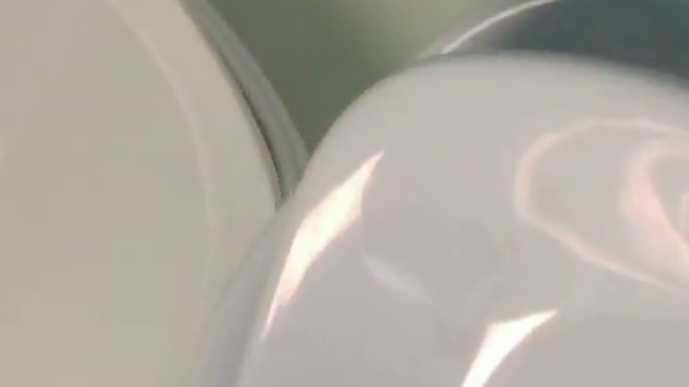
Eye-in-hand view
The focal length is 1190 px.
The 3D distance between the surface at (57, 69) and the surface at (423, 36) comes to 13.0 cm.
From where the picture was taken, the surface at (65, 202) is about 40.7 cm away.
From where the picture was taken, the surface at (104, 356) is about 38.4 cm away.
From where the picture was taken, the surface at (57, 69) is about 41.6 cm away.
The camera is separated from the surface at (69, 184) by 40.6 cm.
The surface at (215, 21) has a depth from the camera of 37.1 cm.
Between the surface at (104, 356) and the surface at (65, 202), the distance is 5.5 cm.
